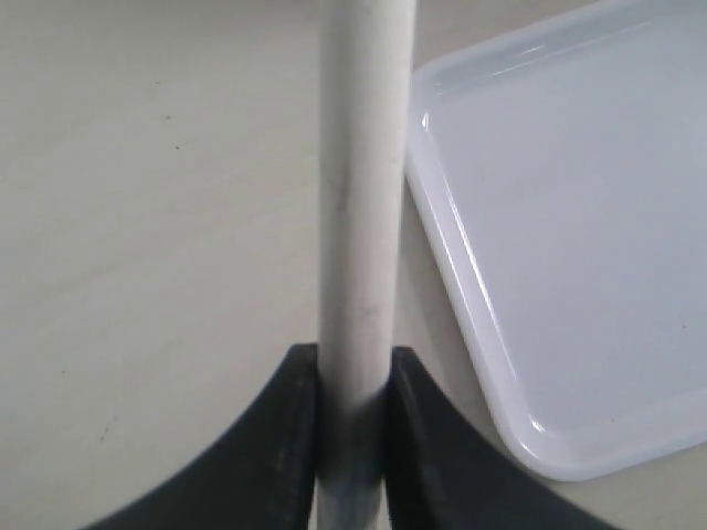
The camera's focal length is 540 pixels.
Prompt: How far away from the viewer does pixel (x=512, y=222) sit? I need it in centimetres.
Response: 26 centimetres

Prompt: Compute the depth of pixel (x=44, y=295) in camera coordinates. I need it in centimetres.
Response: 27 centimetres

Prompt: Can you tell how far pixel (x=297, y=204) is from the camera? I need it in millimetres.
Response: 264 millimetres

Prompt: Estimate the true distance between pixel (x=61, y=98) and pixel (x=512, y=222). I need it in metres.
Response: 0.23 metres

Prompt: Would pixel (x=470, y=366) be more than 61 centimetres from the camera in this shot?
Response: nope

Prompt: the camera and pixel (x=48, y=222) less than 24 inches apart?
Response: yep

